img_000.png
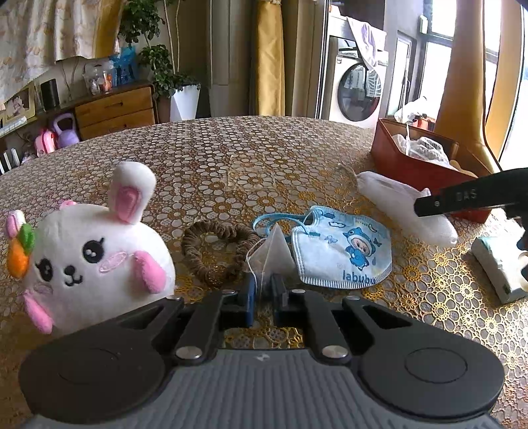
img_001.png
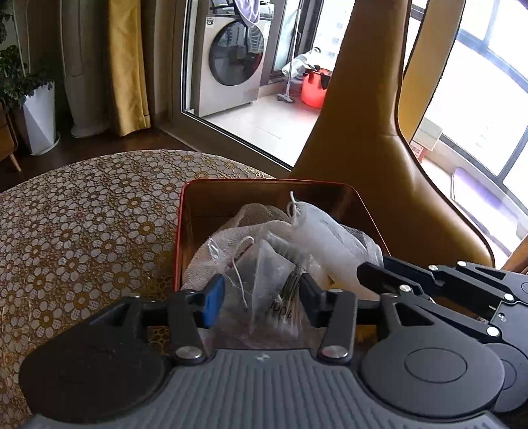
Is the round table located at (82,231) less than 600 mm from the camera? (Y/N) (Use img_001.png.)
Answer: Y
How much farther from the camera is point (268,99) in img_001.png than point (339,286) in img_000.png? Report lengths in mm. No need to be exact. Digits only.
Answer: 1766
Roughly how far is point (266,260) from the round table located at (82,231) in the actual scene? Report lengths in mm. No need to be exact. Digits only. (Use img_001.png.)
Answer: 225
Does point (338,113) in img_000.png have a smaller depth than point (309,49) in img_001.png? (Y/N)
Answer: Y
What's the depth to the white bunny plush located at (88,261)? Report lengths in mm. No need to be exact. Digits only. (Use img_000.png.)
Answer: 99
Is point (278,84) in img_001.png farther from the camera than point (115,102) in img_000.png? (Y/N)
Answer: Y
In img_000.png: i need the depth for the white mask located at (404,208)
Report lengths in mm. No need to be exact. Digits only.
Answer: 211
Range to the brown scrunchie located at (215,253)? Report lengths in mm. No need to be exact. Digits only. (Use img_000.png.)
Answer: 206
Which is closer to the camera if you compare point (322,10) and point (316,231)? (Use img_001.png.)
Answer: point (316,231)
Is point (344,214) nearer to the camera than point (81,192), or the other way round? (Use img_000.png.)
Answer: point (344,214)
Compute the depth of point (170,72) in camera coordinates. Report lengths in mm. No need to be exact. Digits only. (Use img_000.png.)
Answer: 1341
